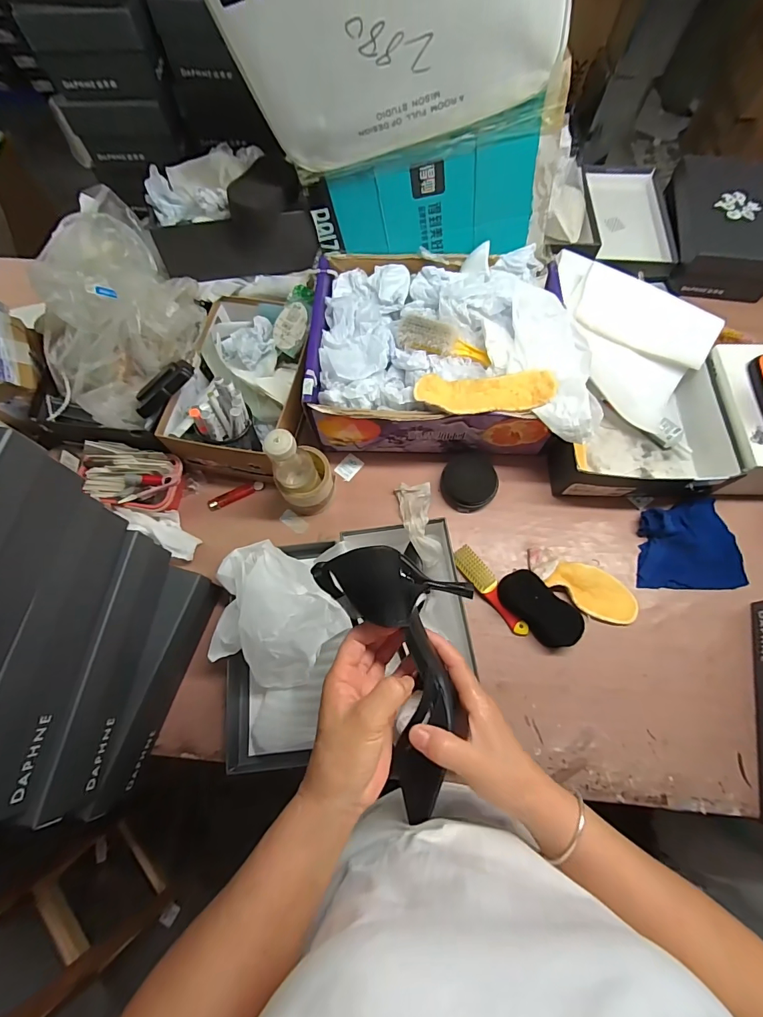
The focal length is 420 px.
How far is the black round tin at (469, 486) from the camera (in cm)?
70.3
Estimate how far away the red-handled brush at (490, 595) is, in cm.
64.8
